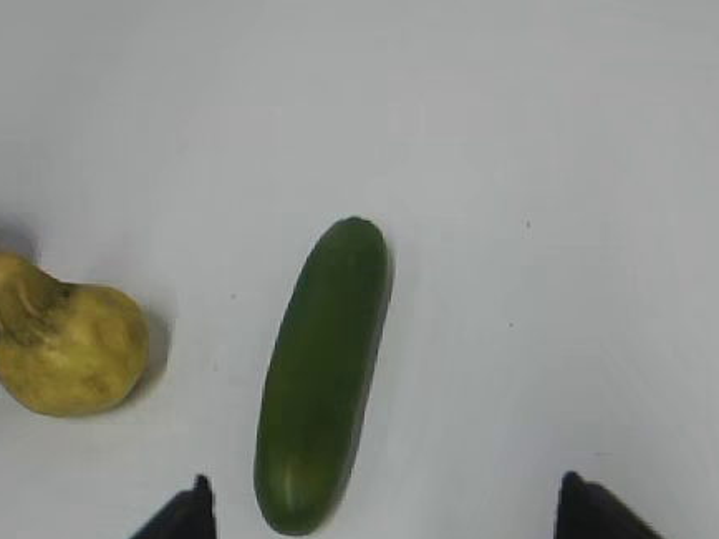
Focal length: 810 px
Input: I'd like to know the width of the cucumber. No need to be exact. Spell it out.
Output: Five centimetres
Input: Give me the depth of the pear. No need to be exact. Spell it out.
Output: Thirty-nine centimetres
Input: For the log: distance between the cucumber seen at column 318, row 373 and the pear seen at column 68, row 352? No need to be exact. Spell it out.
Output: Twelve centimetres
